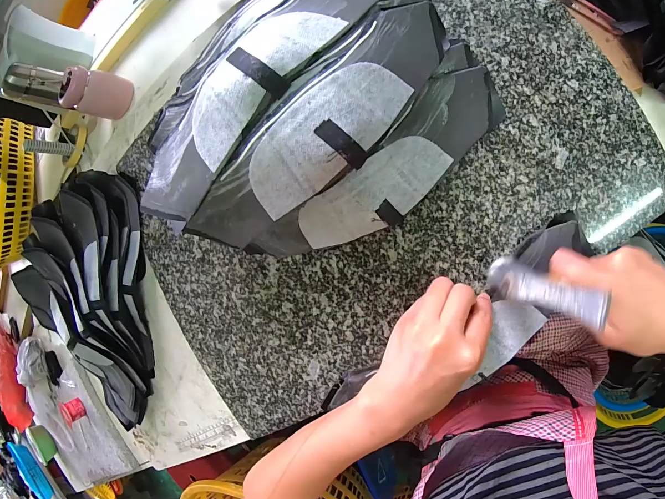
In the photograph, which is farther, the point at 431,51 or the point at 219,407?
the point at 219,407

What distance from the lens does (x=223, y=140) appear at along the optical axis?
0.240 meters

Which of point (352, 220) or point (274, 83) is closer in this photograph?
point (274, 83)

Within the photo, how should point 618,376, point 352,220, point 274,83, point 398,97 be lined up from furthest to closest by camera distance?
point 618,376 → point 352,220 → point 398,97 → point 274,83

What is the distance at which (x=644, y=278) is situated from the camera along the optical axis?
0.533 feet

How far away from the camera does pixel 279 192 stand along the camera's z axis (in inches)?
10.06

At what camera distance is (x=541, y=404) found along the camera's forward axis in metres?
0.349

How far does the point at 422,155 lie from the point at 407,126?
0.092 ft

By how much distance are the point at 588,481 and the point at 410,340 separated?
0.176 metres

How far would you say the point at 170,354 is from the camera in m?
0.455

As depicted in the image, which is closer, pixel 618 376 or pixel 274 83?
pixel 274 83

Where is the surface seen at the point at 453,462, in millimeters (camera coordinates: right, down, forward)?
(121, 231, 299)

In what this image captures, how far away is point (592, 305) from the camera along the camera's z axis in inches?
5.63

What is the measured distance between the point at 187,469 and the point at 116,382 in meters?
0.741

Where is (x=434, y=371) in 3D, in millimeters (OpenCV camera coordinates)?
(70, 87, 223)

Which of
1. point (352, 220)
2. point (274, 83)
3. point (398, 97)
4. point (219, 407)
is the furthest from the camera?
point (219, 407)

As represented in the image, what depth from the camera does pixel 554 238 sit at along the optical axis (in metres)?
0.254

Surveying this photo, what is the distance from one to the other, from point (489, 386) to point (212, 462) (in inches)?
36.59

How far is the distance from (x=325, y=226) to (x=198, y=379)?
1.024 feet

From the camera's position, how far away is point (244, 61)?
214 mm

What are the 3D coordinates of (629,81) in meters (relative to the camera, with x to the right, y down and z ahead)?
(0.306, -0.195, 0.229)

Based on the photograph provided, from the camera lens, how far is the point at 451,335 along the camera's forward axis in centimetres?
21.9

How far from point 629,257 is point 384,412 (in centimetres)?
22.4
